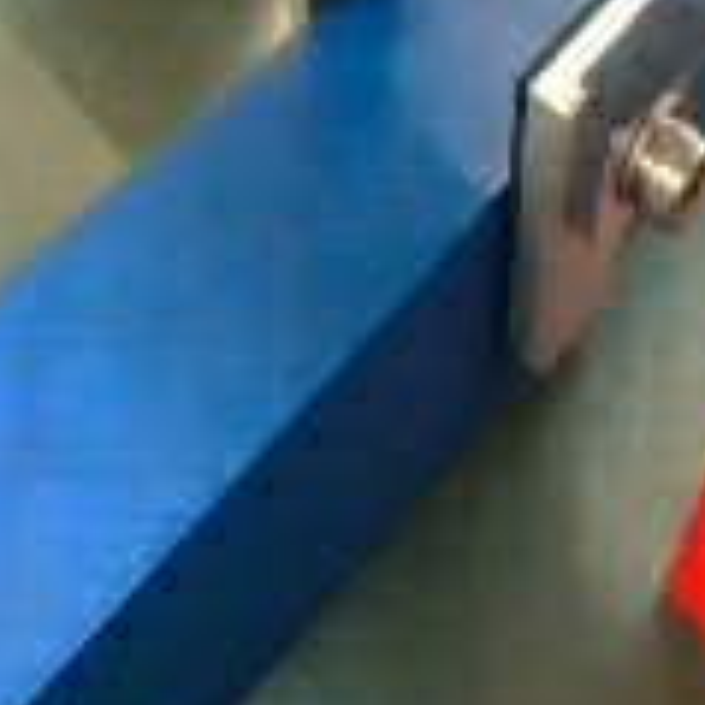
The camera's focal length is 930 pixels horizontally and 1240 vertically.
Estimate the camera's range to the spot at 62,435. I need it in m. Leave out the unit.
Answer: 0.118
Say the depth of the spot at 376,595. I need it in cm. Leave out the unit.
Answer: 13.5
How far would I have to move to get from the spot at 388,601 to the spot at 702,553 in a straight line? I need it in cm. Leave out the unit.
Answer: 4.4
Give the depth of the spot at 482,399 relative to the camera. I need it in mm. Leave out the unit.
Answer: 146
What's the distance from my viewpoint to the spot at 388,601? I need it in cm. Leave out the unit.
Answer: 13.4
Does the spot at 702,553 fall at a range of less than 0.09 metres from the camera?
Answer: No
